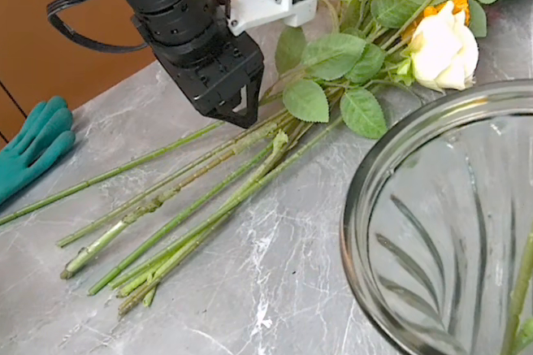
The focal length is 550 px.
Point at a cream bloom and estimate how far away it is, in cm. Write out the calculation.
Location: (445, 53)
Endpoints: (410, 52), (476, 41)
Size in pixels = √((476 - 410)² + (52 - 41)²) = 67 px
Physical size ≈ 5.7 cm
Depth = focal length · physical size / size in pixels = 550 · 5.7 / 67 = 46.8 cm
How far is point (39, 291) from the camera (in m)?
0.47
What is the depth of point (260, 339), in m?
0.39
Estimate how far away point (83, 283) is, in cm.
46.5
